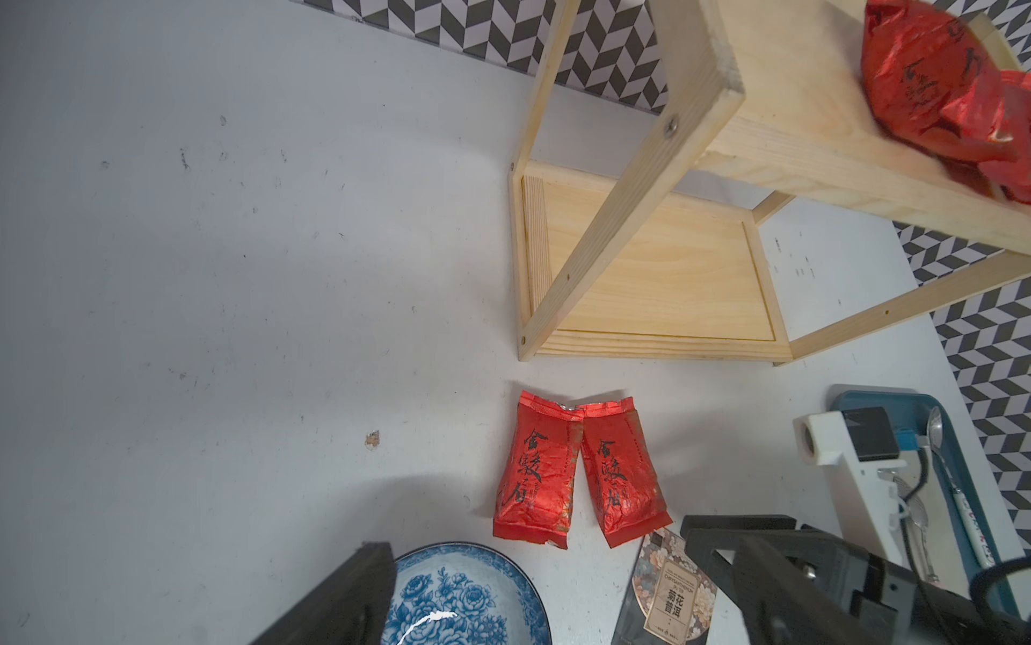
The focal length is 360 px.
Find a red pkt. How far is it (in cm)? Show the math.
Location: (535, 491)
Edges: (506, 464), (574, 474)
Size in the image = sqrt((574 - 506)**2 + (474 - 464)**2) = 69 px
Physical size ~ 5.0 cm
Distance = focal length * physical size / size in the image = 360 * 5.0 / 69 = 26.1 cm
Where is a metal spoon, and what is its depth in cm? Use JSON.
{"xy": [936, 428], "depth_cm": 45.8}
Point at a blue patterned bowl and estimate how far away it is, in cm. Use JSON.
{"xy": [459, 579], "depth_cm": 23.1}
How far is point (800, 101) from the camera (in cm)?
16.0
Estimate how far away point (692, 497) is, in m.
0.324
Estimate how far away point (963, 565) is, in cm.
40.7
